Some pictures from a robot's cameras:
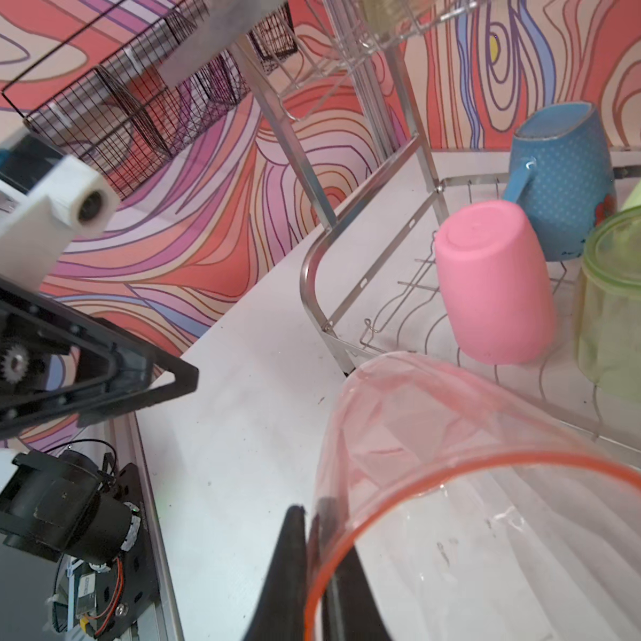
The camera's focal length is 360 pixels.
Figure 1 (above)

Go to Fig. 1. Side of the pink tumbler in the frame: right.
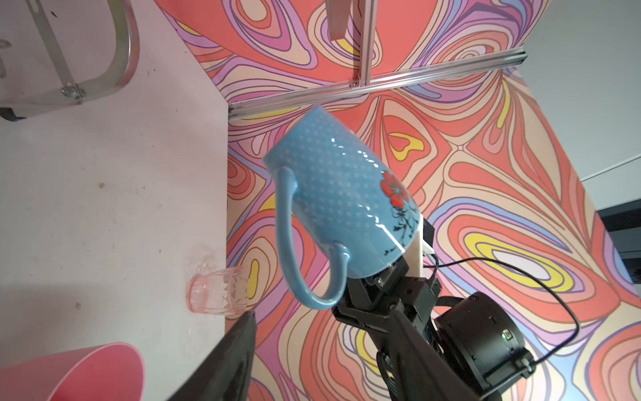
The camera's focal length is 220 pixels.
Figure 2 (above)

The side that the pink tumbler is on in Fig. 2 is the left.
